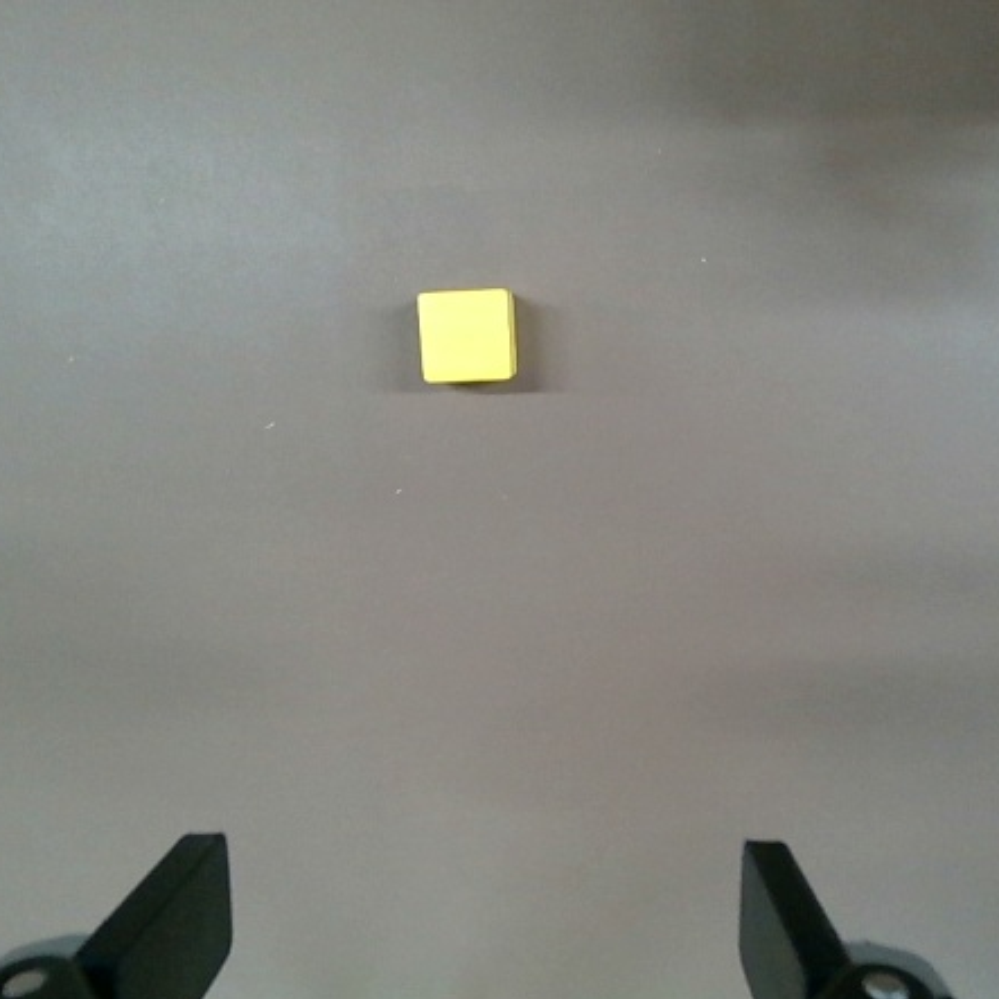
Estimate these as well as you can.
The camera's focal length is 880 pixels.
How far across, left or right, is the yellow block from the jaws (inches)? Digits only. Use signs: + is right. Answer: -1.3
What is the projected distance from the fingertips to the yellow block along the approach direction (inches)? Digits only. Answer: 13.2
Would you say the end effector should go up or down, in its camera view, to point directly at the yellow block? Answer: up
